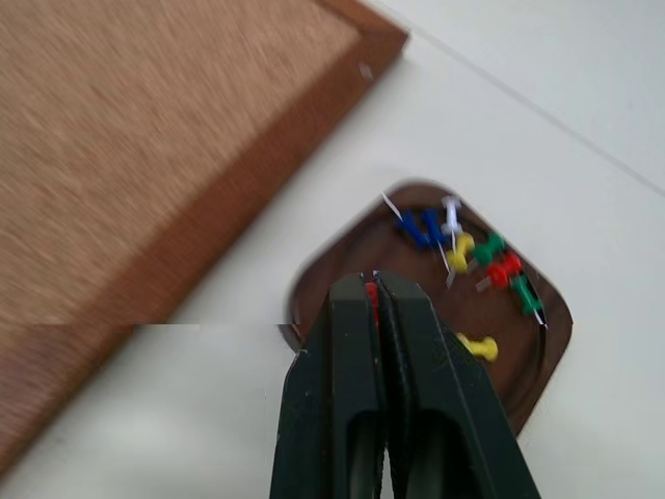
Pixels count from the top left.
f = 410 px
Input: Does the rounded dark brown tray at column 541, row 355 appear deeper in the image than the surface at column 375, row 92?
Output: no
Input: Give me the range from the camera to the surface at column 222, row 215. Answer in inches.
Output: 5.1in
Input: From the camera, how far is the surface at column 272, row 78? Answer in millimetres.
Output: 161mm
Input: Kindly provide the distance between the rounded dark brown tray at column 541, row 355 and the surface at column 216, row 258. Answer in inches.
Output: 4.8in
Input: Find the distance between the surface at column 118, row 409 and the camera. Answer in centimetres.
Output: 10.8cm
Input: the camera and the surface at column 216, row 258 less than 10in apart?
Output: yes
